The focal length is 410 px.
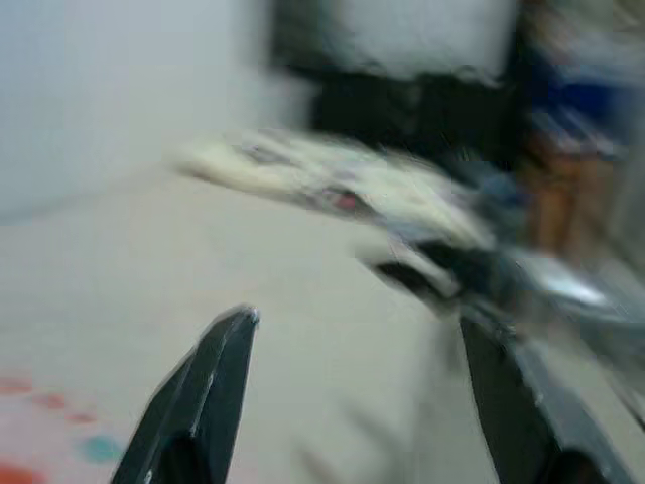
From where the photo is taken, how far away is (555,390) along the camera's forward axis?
0.245ft

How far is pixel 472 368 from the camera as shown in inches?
3.96

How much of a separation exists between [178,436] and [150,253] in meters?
0.81

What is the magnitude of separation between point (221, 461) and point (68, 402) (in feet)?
1.60

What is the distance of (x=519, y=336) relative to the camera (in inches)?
3.50

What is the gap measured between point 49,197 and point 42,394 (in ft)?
1.93

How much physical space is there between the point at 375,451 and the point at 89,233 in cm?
72.5

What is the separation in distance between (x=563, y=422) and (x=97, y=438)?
48.1cm

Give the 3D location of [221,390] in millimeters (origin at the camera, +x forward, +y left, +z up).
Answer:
(82, 20, -30)

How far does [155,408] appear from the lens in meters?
0.07

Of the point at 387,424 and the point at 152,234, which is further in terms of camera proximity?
the point at 152,234

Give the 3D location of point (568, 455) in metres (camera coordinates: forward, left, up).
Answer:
(0.064, -0.039, -0.034)

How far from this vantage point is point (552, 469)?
0.219 feet

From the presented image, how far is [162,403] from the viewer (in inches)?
2.85

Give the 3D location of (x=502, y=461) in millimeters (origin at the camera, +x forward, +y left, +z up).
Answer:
(80, -36, -44)

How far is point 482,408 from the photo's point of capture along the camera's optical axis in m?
0.09

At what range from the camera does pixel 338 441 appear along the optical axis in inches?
17.83

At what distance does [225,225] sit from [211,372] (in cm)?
87.6

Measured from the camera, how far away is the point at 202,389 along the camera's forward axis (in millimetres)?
75
